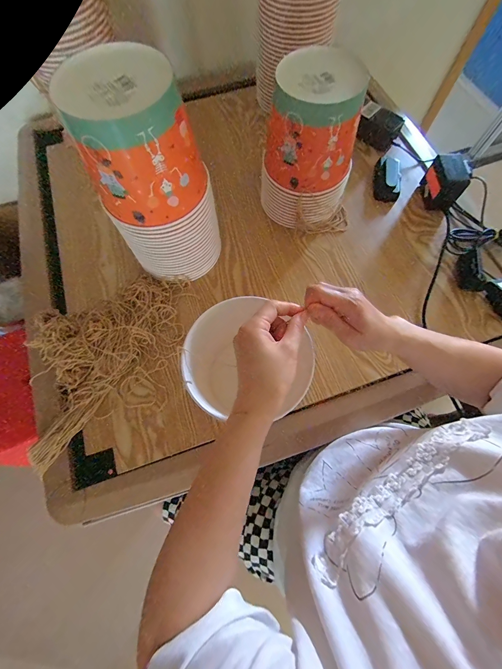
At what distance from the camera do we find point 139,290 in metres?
0.50

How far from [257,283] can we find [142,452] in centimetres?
34.9

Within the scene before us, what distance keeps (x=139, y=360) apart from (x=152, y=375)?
0.108ft

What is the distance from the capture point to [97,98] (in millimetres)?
295

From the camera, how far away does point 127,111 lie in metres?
0.28

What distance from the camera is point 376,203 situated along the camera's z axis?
0.59 m

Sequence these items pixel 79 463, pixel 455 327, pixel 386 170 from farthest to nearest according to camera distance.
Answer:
1. pixel 386 170
2. pixel 455 327
3. pixel 79 463

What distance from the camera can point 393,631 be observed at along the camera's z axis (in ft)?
0.59

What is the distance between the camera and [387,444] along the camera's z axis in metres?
0.39

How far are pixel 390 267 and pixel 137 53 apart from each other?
1.631ft

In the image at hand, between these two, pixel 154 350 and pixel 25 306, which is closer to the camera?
pixel 154 350

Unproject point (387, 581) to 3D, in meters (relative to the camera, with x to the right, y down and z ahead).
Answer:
(0.101, 0.183, 0.205)

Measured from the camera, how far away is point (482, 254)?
52.5 cm

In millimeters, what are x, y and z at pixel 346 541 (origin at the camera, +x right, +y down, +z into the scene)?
(88, 191, 255)

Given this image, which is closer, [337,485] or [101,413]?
[337,485]

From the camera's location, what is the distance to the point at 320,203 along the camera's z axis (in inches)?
19.75

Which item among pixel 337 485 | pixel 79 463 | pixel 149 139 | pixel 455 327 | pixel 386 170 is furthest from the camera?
pixel 386 170

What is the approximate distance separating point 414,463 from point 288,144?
468mm

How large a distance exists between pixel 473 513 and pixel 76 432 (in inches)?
19.60

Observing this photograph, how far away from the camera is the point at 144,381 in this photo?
1.513 feet

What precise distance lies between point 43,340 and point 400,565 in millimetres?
542

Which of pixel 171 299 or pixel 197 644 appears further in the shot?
pixel 171 299

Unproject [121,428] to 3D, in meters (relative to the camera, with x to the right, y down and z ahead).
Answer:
(-0.205, 0.150, 0.438)
